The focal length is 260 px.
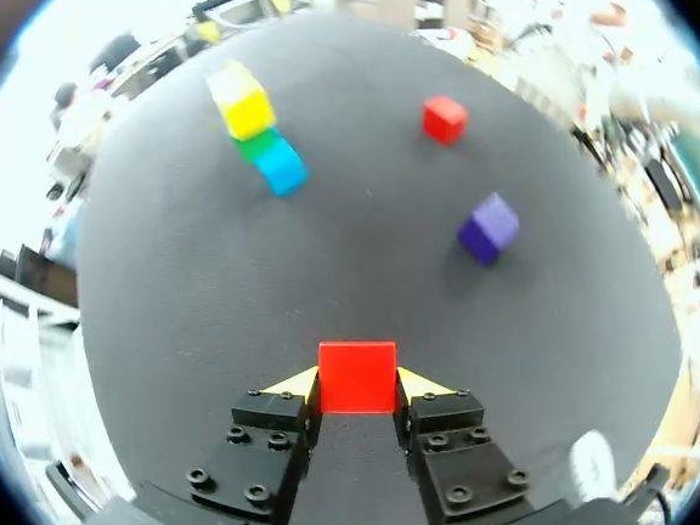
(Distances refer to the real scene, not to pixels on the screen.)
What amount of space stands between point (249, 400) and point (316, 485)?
119 mm

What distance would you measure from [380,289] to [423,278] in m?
0.031

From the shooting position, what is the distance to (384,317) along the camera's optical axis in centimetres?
16.6

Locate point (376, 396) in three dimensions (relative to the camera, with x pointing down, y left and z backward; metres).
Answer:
(0.053, -0.010, -0.091)

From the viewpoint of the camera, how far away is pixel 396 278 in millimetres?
175

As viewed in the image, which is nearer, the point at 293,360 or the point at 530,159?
the point at 293,360

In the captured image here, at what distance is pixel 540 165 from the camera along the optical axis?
0.204 metres

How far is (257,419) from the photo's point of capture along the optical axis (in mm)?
67

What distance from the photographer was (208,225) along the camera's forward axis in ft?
0.677

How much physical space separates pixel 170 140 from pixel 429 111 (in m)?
0.342

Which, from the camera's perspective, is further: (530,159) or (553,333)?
(530,159)

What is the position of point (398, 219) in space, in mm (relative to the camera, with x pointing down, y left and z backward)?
(-33, -36, -191)

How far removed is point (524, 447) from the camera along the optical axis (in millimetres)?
118

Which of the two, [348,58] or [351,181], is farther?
[348,58]

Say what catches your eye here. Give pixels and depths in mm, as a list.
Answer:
- red cube (356, 377): 94 mm

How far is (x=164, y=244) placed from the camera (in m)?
0.205

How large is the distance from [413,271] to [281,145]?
141 millimetres

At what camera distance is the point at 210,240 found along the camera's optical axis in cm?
20.0
